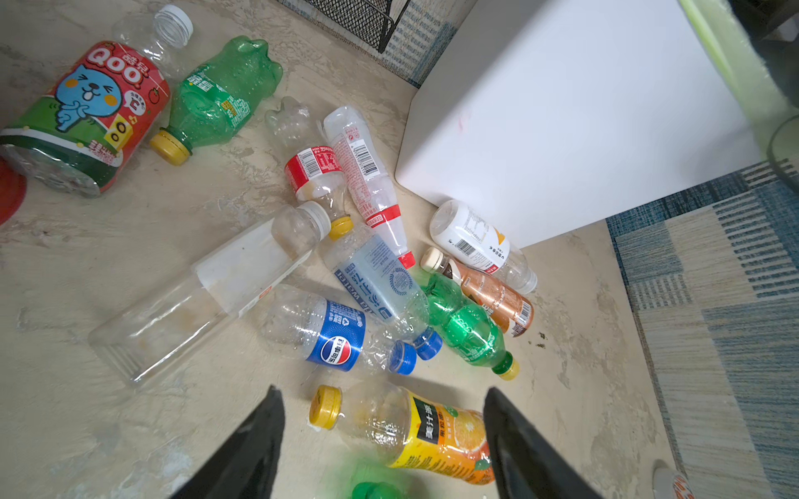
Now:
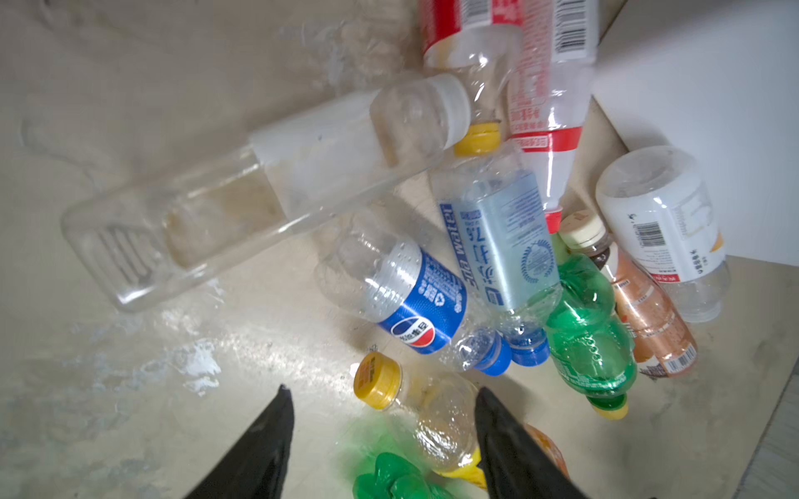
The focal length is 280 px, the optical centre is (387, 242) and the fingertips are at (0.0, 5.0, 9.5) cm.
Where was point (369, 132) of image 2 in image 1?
[275, 245]
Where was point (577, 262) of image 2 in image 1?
[434, 277]
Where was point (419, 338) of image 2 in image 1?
[341, 354]
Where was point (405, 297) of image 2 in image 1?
[322, 327]
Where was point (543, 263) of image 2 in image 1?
[404, 280]
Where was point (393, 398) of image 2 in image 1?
[338, 413]
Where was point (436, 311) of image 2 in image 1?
[345, 329]
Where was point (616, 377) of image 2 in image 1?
[489, 339]
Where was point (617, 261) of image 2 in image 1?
[457, 269]
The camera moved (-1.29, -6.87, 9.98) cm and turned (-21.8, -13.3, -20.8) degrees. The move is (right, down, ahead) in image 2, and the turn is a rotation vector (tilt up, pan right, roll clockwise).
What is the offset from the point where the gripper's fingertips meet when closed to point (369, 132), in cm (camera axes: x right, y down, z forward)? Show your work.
Match in image 1: (275, 245)
Lens distortion: small, but non-square pixels can throw off triangulation
Estimated depth ≈ 14.1 cm
Right of the camera ≈ -0.9 cm
Down from the camera ≈ -5.2 cm
Offset = (right, down, depth) − fingertips = (-0.9, -5.2, 14.1) − (0.0, 5.0, 9.5) = (-0.9, -10.2, 4.6) cm
Between the fingers? no
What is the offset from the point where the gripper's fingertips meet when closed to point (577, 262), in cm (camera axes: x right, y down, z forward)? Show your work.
Match in image 1: (434, 277)
Lens distortion: small
With the camera's turn undone = (434, 277) rotated by (21.8, 13.3, 20.8) degrees = (508, 198)
Disparity in x = 508 − 577 = -69 px
Pixels from centre = 508 − 387 = 121 px
Depth = (focal length × move right − pixels from centre × move ahead) / disparity = (280 × (-1.29) − 121 × 9.98) / (-69) = (-361.2 − 1207.58) / (-69) = -1568.78 / (-69) = 22.7 cm
Right of the camera ≈ 15.5 cm
Down from the camera ≈ 1.5 cm
Offset = (right, down, depth) − fingertips = (15.5, 1.5, 22.7) − (0.0, 5.0, 9.5) = (15.5, -3.5, 13.2) cm
Between the fingers? no
